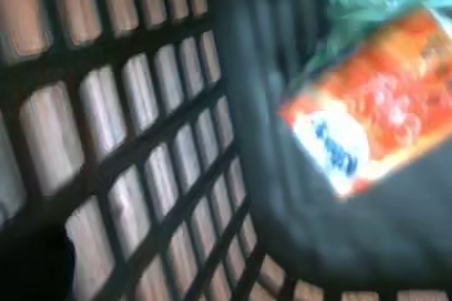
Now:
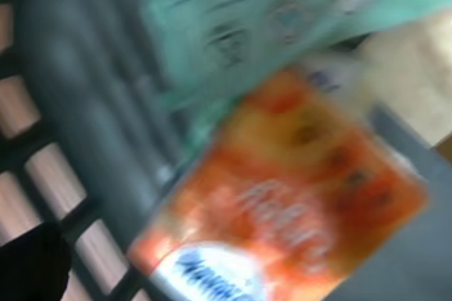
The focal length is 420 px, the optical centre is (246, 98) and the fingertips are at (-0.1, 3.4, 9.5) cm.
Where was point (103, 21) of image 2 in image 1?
out of view
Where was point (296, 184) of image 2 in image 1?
[409, 82]
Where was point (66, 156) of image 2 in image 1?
[215, 43]
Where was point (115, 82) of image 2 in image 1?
[262, 2]
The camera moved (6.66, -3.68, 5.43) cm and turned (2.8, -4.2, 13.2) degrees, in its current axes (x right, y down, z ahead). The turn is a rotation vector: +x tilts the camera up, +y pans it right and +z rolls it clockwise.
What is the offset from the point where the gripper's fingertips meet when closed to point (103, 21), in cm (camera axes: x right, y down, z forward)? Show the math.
In image 1: out of view, so can't triangulate
Depth ~ 16.0 cm
Right of the camera = (x - centre x) * depth / focal length = (103 - 246) * 16.0 / 420 = -5.4 cm
Down from the camera = (y - centre y) * depth / focal length = (21 - 98) * 16.0 / 420 = -2.9 cm
Offset = (right, down, depth) - fingertips = (-5.4, -2.9, 16.0) - (-0.1, 3.4, 9.5) = (-5.3, -6.3, 6.5) cm
If I closed now, would that point be between the fingertips? no
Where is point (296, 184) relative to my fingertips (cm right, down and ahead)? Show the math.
In image 1: (409, 82)
Lens distortion: small
Corrected for the turn = (409, 82) rotated by (-2.8, 4.2, -13.2) degrees = (439, 61)
Disparity in x = 439 - 296 = 143 px
Pixels from centre = 439 - 246 = 193 px
Depth = (focal length * move right - pixels from centre * move ahead) / disparity = (420 * 6.66 - 193 * 5.43) / 143 = (2797.2 - 1047.99) / 143 = 1749.21 / 143 = 12.2 cm
Right of the camera = (x - centre x) * depth / focal length = (296 - 246) * 12.2 / 420 = 1.5 cm
Down from the camera = (y - centre y) * depth / focal length = (184 - 98) * 12.2 / 420 = 2.5 cm
Offset = (right, down, depth) - fingertips = (1.5, 2.5, 12.2) - (-0.1, 3.4, 9.5) = (1.6, -0.9, 2.7) cm
If I closed now, would that point be between the fingertips? no
